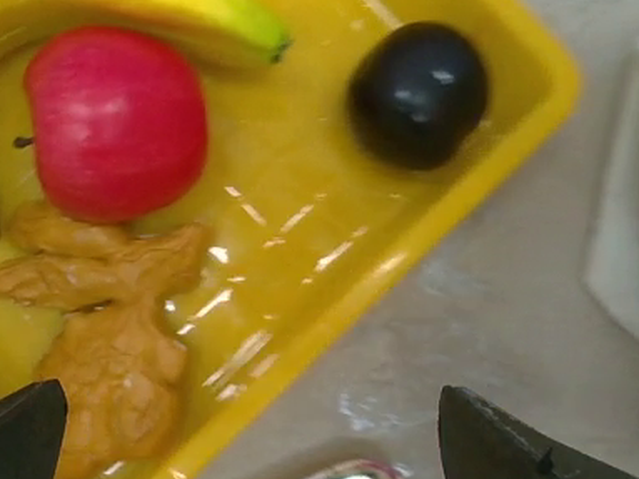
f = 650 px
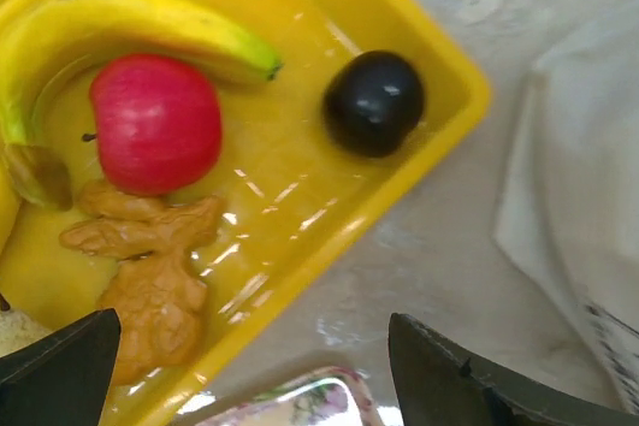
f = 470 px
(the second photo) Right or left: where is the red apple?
left
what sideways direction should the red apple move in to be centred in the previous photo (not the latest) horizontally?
right
